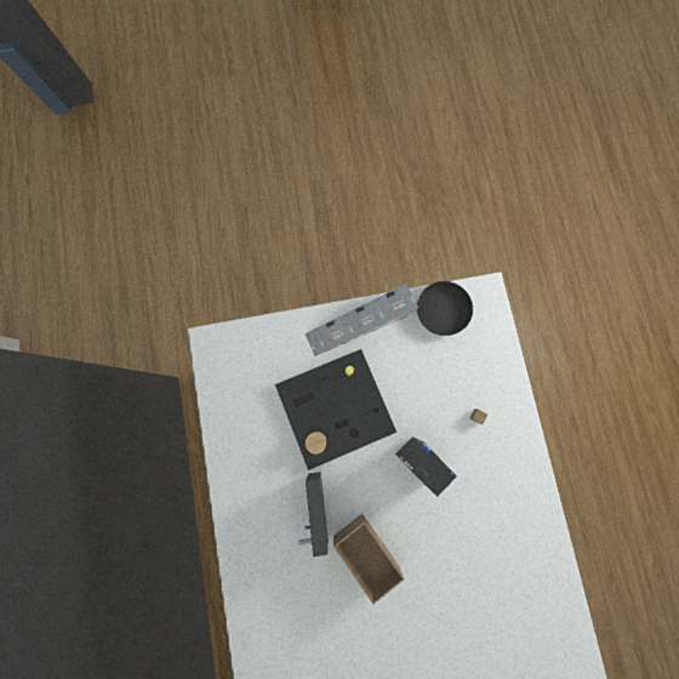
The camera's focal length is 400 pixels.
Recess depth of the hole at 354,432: 0.009 m
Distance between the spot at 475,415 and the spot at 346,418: 0.213 m
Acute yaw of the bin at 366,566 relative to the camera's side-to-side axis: 54 degrees
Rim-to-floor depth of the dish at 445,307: 0.018 m
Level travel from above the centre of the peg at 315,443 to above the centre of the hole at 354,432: 0.063 m
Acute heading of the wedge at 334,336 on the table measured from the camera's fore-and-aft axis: 63 degrees
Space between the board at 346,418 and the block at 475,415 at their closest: 0.126 m
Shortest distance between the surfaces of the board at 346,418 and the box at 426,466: 0.024 m
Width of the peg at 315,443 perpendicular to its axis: 0.033 m
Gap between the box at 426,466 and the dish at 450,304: 0.176 m
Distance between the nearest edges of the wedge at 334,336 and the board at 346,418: 0.019 m
